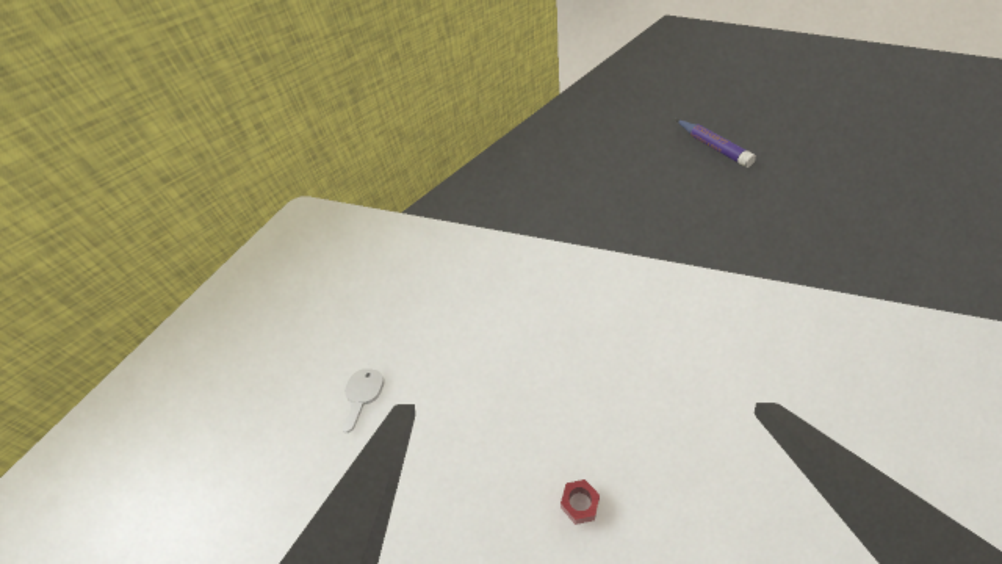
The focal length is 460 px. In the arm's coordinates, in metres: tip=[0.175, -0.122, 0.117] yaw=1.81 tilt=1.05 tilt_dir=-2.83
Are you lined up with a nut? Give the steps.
Nut: at (580, 489)
Where the gripper would land if lowered vertically: (582, 547)
Gap right in the image ~ 0.003 m
Gap up in the image ~ 0.027 m
Image right, in the arm's axes = (cos(yaw), sin(yaw)) = (cos(1.81), sin(1.81)) = (-0.237, 0.972)
Image up, in the arm's axes = (-sin(yaw), cos(yaw)) = (-0.972, -0.237)
Move = gap right * image right + gap up * image up = 0.003 * (-0.237, 0.972) + 0.027 * (-0.972, -0.237) = (-0.027, -0.003) m
Goal = tip + move = (0.175, -0.122) + (-0.027, -0.003) = (0.148, -0.125) m
Distance to move = sqrt((-0.027)**2 + (-0.003)**2) = 0.027 m
Lined up (within 0.02 m)? 0.027 >= 0.02, so no
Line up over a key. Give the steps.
Key: at (362, 394)
Where the gripper would land if lowered vertically: (582, 547)
Gap right in the image ~ -0.140 m
Gap up in the image ~ 0.099 m
Image right, in the arm's axes = (cos(yaw), sin(yaw)) = (cos(1.81), sin(1.81)) = (-0.237, 0.972)
Image up, in the arm's axes = (-sin(yaw), cos(yaw)) = (-0.972, -0.237)
Move = gap right * image right + gap up * image up = -0.140 * (-0.237, 0.972) + 0.099 * (-0.972, -0.237) = (-0.063, -0.160) m
Goal = tip + move = (0.175, -0.122) + (-0.063, -0.160) = (0.112, -0.282) m
Distance to move = sqrt((-0.063)**2 + (-0.160)**2) = 0.172 m
Lined up to begin with (within 0.02 m)? 0.172 >= 0.02, so no
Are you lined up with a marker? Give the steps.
Marker: at (719, 143)
Where the gripper would land if lowered vertically: (582, 547)
Gap right in the image ~ 0.181 m
Gap up in the image ~ 0.345 m
Image right, in the arm's axes = (cos(yaw), sin(yaw)) = (cos(1.81), sin(1.81)) = (-0.237, 0.972)
Image up, in the arm's axes = (-sin(yaw), cos(yaw)) = (-0.972, -0.237)
Move = gap right * image right + gap up * image up = 0.181 * (-0.237, 0.972) + 0.345 * (-0.972, -0.237) = (-0.378, 0.094) m
Goal = tip + move = (0.175, -0.122) + (-0.378, 0.094) = (-0.203, -0.028) m
Distance to move = sqrt((-0.378)**2 + 0.094**2) = 0.390 m
Lined up (within 0.02 m)? 0.390 >= 0.02, so no
